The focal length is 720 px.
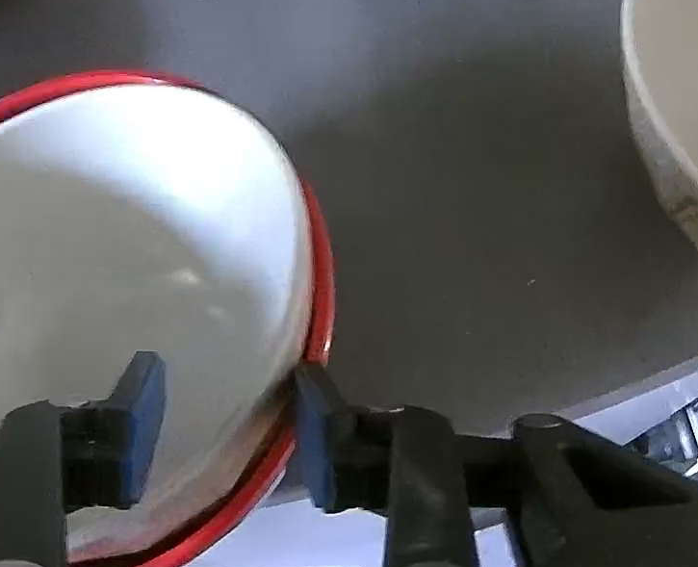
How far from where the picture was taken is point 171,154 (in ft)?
0.60

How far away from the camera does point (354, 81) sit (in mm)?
298

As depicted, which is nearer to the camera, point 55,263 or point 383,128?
point 55,263

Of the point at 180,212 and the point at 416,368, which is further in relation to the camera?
the point at 416,368

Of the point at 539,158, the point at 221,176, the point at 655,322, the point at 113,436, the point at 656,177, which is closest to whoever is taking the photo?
the point at 113,436

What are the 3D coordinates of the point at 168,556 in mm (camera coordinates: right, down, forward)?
(-35, 57, 136)

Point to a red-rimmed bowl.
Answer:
(325,277)

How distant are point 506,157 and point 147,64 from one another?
17.1cm

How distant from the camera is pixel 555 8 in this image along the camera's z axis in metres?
0.30

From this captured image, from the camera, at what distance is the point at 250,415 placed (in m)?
0.13

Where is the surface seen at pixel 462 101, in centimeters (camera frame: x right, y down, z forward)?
(4.8, -7.4, 28.8)

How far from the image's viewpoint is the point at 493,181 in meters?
0.27

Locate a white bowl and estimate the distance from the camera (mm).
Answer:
[61, 256], 197 mm

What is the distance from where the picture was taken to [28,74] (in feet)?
1.07

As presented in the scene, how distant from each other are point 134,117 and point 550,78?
182mm

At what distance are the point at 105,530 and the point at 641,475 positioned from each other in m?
0.09

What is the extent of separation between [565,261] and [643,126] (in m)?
0.07

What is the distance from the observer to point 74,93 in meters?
0.18

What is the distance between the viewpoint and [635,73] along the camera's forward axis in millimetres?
194
